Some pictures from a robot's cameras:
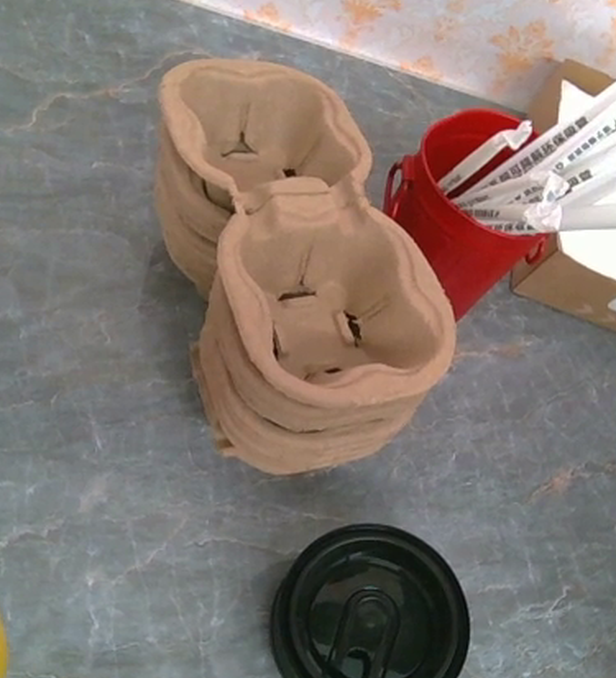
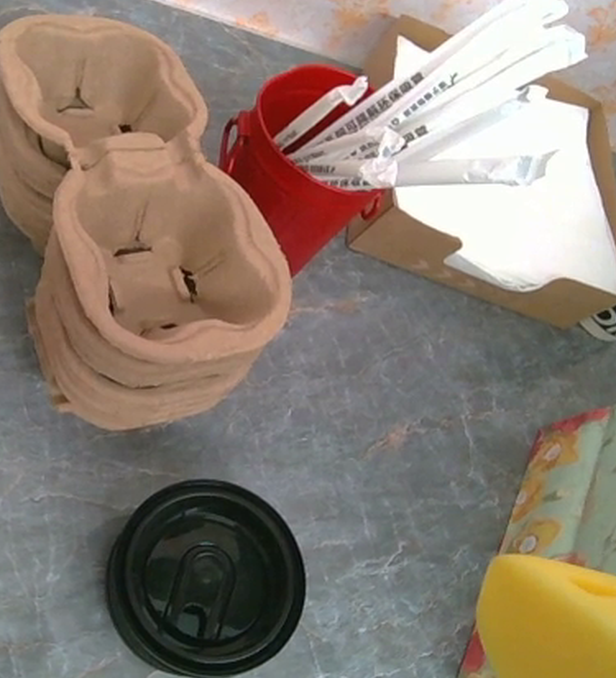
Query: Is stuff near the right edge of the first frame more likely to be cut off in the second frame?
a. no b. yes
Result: a
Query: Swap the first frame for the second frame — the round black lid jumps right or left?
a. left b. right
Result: a
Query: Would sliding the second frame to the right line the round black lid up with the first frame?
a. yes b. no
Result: a
